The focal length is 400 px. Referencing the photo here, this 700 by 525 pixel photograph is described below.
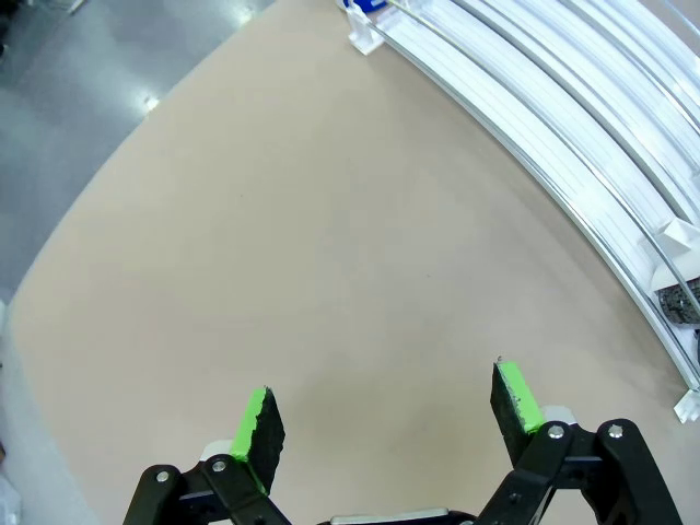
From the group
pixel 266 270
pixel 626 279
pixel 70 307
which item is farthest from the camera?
pixel 70 307

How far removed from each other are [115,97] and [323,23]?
1.729m

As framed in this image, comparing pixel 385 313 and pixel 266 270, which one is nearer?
pixel 385 313

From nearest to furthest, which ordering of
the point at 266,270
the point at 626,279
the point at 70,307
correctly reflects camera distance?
the point at 626,279 < the point at 266,270 < the point at 70,307

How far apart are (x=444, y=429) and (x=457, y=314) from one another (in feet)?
0.243

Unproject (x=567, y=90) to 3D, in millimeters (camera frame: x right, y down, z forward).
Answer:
(154, -125, 231)

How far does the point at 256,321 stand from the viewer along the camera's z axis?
0.267 meters

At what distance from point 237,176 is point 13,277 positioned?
2.119m

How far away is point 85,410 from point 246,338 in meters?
0.197

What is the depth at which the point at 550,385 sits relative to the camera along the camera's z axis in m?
0.221

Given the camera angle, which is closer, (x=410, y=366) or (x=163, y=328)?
(x=410, y=366)

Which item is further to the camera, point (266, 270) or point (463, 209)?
point (266, 270)

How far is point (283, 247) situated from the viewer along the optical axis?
10.56 inches

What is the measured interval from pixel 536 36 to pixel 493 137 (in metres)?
0.097

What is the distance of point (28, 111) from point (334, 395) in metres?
2.629

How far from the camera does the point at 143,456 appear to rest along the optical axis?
278 millimetres

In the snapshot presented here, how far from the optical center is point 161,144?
30.4cm

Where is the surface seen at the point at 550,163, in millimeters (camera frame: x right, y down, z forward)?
(130, -67, 228)

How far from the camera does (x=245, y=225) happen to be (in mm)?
276

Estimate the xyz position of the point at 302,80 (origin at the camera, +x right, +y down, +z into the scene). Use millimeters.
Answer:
(-36, -144, 280)

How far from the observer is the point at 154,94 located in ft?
4.753

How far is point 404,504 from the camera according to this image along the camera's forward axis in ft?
0.760

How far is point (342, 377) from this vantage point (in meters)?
0.250
